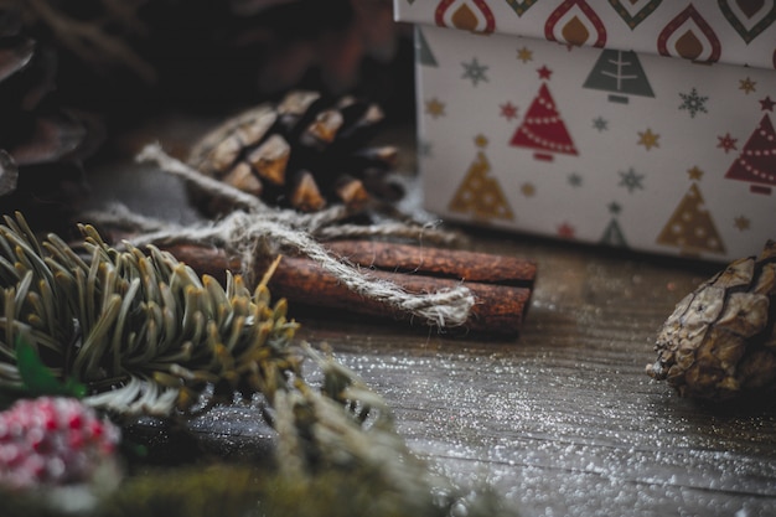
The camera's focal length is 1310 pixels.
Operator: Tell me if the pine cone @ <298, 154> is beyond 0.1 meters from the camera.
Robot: Yes
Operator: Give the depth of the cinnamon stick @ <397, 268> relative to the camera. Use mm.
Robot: I'd say 296 millimeters.
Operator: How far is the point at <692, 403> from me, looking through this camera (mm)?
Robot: I'd estimate 271 millimeters.
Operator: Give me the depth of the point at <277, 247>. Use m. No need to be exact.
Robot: About 0.29 meters.
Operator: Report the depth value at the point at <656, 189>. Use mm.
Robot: Somewhere near 301 millimeters.
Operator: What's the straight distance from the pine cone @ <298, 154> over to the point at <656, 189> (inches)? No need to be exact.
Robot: Roughly 3 inches in a straight line.
